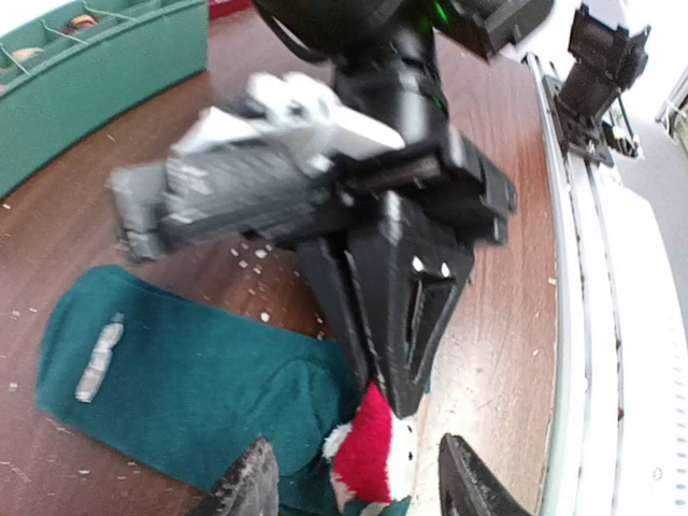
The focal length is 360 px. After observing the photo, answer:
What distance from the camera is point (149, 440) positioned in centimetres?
13.3

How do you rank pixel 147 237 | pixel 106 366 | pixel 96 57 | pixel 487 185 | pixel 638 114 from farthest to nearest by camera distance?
pixel 638 114
pixel 96 57
pixel 106 366
pixel 487 185
pixel 147 237

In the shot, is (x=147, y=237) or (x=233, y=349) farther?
(x=233, y=349)

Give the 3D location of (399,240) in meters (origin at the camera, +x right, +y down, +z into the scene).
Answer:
(0.015, -0.009, 0.118)

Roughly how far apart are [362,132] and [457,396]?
0.133m

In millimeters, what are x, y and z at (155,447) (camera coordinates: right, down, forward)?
(-89, 81, 132)

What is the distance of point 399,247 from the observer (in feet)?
0.390

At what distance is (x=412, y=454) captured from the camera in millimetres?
131

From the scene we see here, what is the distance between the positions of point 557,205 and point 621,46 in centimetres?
19.0

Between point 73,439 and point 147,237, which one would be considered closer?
point 147,237

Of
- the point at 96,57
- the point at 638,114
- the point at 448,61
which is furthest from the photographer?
the point at 638,114

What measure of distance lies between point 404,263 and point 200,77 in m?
0.320

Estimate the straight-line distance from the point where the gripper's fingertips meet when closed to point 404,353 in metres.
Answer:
0.048

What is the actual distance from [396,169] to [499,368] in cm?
12.5

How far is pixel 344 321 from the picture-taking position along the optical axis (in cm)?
14.0

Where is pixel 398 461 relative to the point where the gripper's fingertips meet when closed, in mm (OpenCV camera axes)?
(16, 21, 29)

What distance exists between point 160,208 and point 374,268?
0.072 m

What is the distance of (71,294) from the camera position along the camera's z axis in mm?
157

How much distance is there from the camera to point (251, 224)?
9.0 cm

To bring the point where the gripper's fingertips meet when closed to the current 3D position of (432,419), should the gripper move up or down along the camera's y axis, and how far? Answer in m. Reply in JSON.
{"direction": "down", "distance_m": 0.021}

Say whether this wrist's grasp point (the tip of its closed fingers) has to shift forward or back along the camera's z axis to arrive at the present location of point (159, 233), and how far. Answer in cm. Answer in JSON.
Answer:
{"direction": "back", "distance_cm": 2.0}

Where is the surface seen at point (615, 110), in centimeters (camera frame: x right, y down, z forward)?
(37.0, -22.3, 38.6)

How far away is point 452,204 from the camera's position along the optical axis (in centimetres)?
12.5

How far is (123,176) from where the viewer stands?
73 millimetres

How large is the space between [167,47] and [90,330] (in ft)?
0.843

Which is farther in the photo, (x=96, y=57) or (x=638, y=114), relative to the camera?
(x=638, y=114)

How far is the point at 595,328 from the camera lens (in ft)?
0.663
